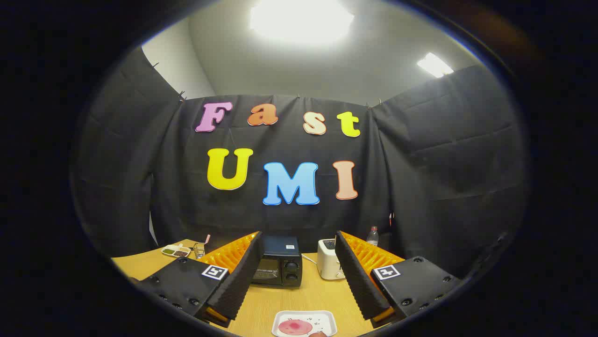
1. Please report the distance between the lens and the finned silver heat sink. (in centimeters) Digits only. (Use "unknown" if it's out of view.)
unknown
2. From the camera, how far is the white toaster? (in centimeters) Digits only. (Use "unknown" if it's out of view.)
42.1
3. Where in the image can you see a toaster oven? (Use "unknown" if it's out of view.)
(280,266)
